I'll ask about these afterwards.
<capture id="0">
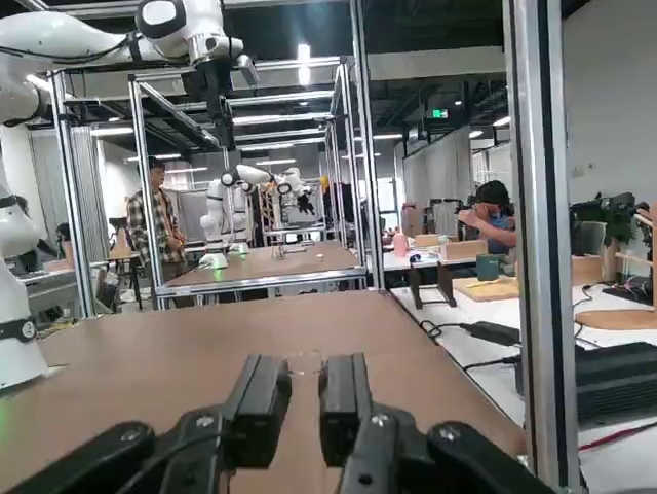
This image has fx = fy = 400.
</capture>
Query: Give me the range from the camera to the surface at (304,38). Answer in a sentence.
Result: The distance between the lens and the surface at (304,38) is 4.7 m.
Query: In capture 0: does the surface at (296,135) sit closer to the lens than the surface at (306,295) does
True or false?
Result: False.
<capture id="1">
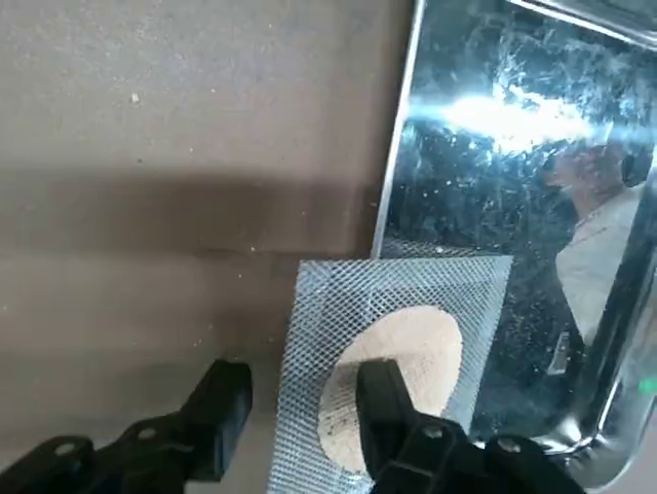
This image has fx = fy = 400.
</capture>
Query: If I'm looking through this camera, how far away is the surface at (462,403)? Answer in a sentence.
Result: Along the camera's viewing axis, the surface at (462,403) is 0.2 m out.
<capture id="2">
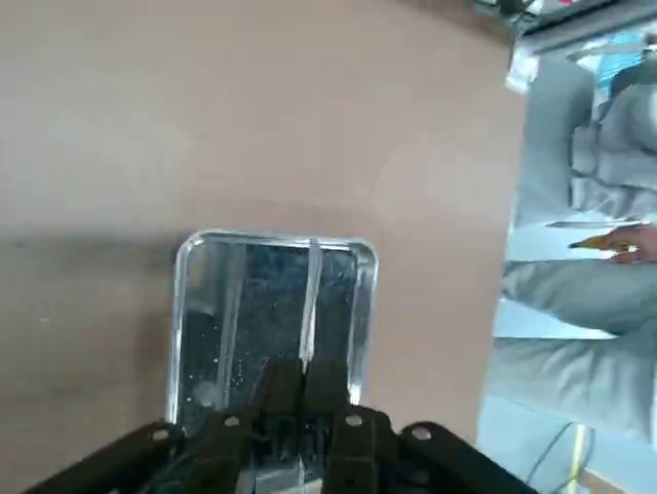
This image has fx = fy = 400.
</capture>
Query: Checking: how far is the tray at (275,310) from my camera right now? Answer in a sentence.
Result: In camera coordinates, the tray at (275,310) has a depth of 0.4 m.
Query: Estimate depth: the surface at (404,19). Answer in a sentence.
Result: The distance between the lens and the surface at (404,19) is 0.4 m.
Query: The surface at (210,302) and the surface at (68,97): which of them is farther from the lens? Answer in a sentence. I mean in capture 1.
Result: Of the surface at (210,302) and the surface at (68,97), the one sitting further away is the surface at (210,302).
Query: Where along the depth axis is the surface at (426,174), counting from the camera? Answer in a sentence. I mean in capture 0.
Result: Relative to the camera, the surface at (426,174) sits at a depth of 6.7 m.
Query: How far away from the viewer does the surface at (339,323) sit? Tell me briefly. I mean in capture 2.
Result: The surface at (339,323) sits 0.4 m from the camera.
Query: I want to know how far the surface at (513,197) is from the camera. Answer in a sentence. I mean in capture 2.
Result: The z-distance from the camera to the surface at (513,197) is 0.6 m.
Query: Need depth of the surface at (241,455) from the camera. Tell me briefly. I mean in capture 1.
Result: The surface at (241,455) sits 0.2 m from the camera.
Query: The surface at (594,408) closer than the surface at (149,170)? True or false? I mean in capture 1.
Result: False.
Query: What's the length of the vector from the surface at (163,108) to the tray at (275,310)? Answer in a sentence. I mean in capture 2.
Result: From the surface at (163,108) to the tray at (275,310) it is 0.2 m.
